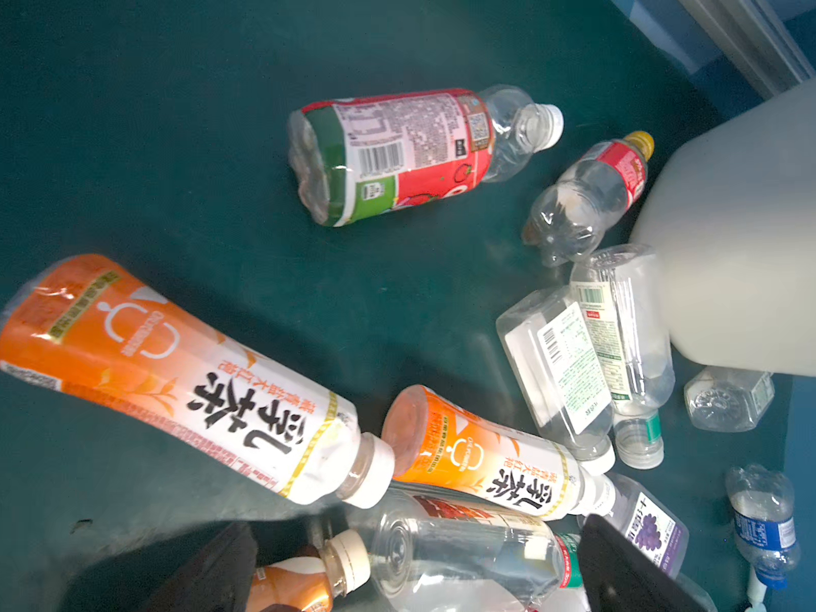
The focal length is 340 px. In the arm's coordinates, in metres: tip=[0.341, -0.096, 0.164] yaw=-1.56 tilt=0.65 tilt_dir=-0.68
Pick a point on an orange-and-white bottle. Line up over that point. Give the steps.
Orange-and-white bottle: at (302, 583)
Spot straight below the gripper: (328, 437)
Gap right in the picture ≈ -0.010 m
Gap up in the picture ≈ -0.082 m
Picture right, in the arm's axes = (cos(yaw), sin(yaw)) = (cos(-1.56), sin(-1.56)) = (0.011, -1.000)
Picture up, in the arm's axes = (-sin(yaw), cos(yaw)) = (1.000, 0.011)
Move = gap right * picture right + gap up * picture up = -0.010 * (0.011, -1.000) + (-0.082) * (1.000, 0.011) = (-0.082, 0.009) m
Target = tip + move = (0.341, -0.096) + (-0.082, 0.009) = (0.259, -0.087) m
Length of the move = sqrt((-0.082)^2 + 0.009^2) = 0.082 m
Lined up to begin with (within 0.02 m)? 0.082 >= 0.02, so no
